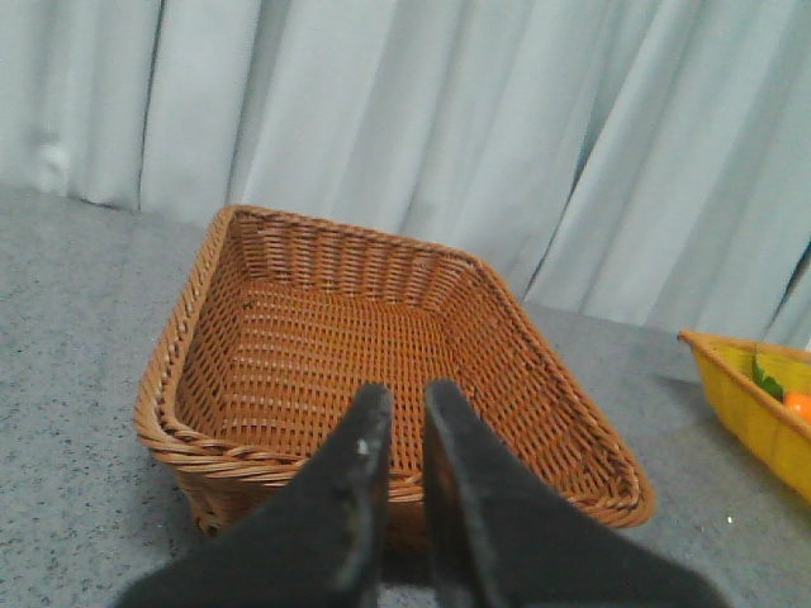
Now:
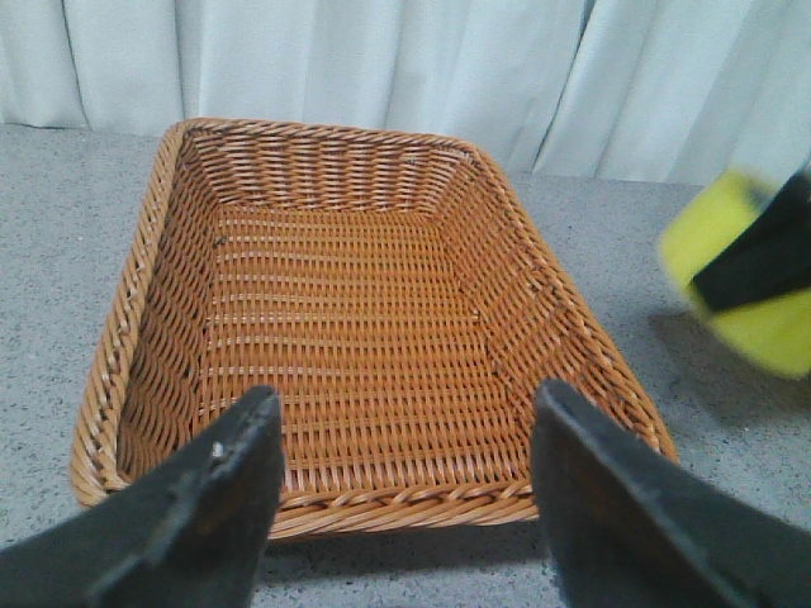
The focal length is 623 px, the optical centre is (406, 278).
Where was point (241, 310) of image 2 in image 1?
[264, 357]
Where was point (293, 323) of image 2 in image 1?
[309, 373]
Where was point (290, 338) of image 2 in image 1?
[306, 384]
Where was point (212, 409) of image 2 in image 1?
[234, 426]
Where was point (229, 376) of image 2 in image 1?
[251, 404]
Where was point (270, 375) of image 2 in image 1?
[287, 408]
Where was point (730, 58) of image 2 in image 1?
[698, 223]
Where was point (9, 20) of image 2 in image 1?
[98, 111]
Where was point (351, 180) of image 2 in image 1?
[367, 274]
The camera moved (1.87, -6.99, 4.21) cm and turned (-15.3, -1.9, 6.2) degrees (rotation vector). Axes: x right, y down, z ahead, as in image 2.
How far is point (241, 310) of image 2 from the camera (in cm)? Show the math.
In image 1: (264, 357)
Lens distortion: small
Corrected for the turn = (264, 357) rotated by (15.3, 1.9, -6.2) degrees = (286, 204)
Parallax in y = 204 - 310 = -106 px
Pixels from centre = 204 - 278 = -74 px
Depth = (focal length * move down - pixels from centre * move ahead) / parallax = (623 * (-6.99) - (-74) * 4.21) / (-106) = (-4354.77 - (-311.54)) / (-106) = -4043.23 / (-106) = 38.1 cm
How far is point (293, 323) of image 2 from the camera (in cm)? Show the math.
In image 1: (309, 373)
Lens distortion: small
Corrected for the turn = (309, 373) rotated by (15.3, 1.9, -6.2) degrees = (332, 215)
Parallax in y = 215 - 323 = -108 px
Pixels from centre = 215 - 278 = -63 px
Depth = (focal length * move down - pixels from centre * move ahead) / parallax = (623 * (-6.99) - (-63) * 4.21) / (-108) = (-4354.77 - (-265.23)) / (-108) = -4089.54 / (-108) = 37.9 cm
